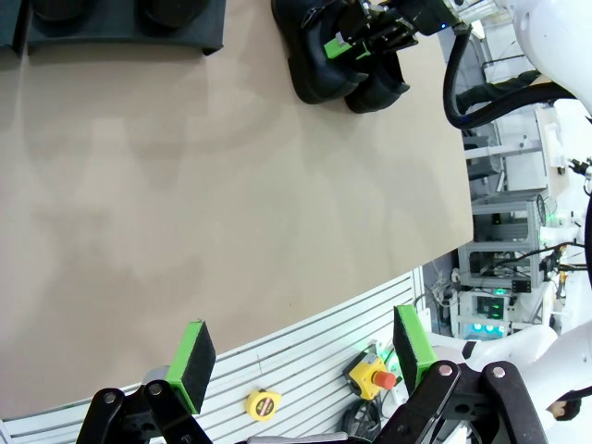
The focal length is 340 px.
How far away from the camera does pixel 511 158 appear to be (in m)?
3.174

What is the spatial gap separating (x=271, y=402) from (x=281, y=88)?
52.8 centimetres

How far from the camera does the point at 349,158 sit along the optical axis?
52.6cm

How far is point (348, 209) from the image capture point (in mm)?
521

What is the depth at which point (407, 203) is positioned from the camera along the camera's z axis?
0.619 meters

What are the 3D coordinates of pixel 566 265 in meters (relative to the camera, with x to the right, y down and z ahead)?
(1.965, 0.282, 1.883)

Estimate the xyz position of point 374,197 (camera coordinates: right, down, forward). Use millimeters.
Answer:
(131, -50, 560)

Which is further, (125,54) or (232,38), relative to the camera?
(232,38)

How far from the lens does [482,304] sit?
239.1cm

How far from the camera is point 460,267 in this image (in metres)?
2.350

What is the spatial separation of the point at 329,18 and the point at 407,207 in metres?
0.370

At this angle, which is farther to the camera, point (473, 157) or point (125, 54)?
point (473, 157)

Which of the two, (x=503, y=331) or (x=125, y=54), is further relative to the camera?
(x=503, y=331)

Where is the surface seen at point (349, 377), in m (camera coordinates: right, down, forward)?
(0.117, 0.336, 0.696)

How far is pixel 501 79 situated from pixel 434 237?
3722mm

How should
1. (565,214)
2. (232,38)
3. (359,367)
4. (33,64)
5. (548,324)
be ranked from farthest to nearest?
1. (565,214)
2. (548,324)
3. (359,367)
4. (232,38)
5. (33,64)

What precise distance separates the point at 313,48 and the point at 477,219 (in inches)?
92.12

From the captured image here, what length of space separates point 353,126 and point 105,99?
1.244ft

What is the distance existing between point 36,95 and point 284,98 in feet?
1.063

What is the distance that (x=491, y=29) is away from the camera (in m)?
3.110

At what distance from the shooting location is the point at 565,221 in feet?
7.367

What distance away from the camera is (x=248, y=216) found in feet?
1.363

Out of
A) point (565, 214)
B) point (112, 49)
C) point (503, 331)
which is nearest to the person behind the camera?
point (112, 49)
